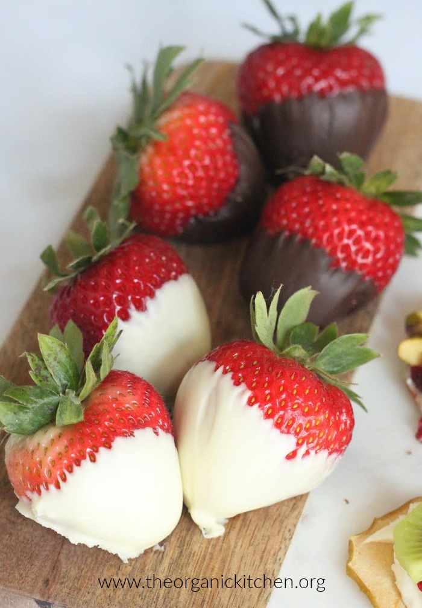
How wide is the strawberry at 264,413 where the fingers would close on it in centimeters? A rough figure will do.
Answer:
~4 centimeters
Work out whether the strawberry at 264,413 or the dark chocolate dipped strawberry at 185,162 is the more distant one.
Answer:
the dark chocolate dipped strawberry
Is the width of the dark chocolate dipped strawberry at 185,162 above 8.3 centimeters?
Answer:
no
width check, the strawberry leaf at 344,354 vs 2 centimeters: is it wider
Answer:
no
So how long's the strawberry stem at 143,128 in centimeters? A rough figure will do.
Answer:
~5 centimeters
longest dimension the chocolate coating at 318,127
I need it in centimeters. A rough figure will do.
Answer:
~4 centimeters
